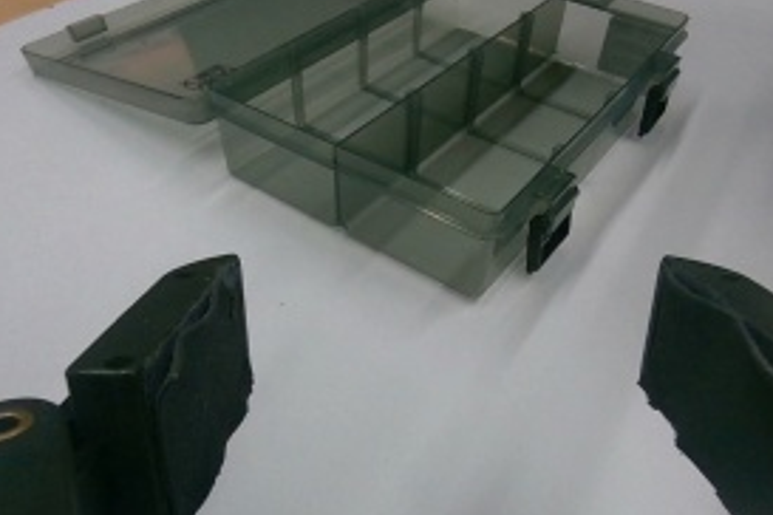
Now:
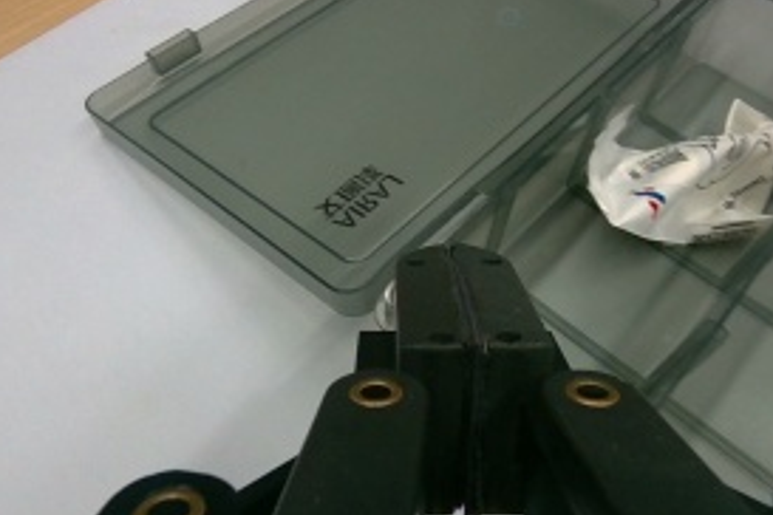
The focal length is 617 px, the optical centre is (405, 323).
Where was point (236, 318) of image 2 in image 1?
[126, 155]
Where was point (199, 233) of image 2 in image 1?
[102, 118]
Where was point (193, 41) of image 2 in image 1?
[101, 21]
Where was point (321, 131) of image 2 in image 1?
[192, 67]
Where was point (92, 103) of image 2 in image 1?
[26, 49]
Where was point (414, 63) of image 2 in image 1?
[260, 35]
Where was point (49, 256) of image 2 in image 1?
out of view
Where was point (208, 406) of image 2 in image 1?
[104, 195]
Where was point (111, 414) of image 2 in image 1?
[34, 202]
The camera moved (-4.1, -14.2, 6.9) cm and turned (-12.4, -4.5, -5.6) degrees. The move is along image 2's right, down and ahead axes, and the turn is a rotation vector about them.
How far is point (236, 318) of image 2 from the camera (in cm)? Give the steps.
Same point in image 1: (126, 155)
Lens distortion: small
Without the rotation = (126, 155) rotated by (12.4, 4.5, 5.6) degrees = (185, -18)
Parallax in y = -18 - 318 = -336 px
Pixels from centre = -18 - 323 = -341 px
Depth = (focal length * move down - pixels from centre * move ahead) / parallax = (617 * (-14.2) - (-341) * 6.9) / (-336) = (-8761.4 - (-2352.9)) / (-336) = -6408.5 / (-336) = 19.1 cm
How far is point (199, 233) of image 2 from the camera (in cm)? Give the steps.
Same point in image 1: (102, 118)
Lens distortion: small
Without the rotation = (102, 118) rotated by (12.4, 4.5, 5.6) degrees = (161, -63)
Parallax in y = -63 - 233 = -296 px
Pixels from centre = -63 - 323 = -386 px
Depth = (focal length * move down - pixels from centre * move ahead) / parallax = (617 * (-14.2) - (-386) * 6.9) / (-296) = (-8761.4 - (-2663.4)) / (-296) = -6098 / (-296) = 20.6 cm
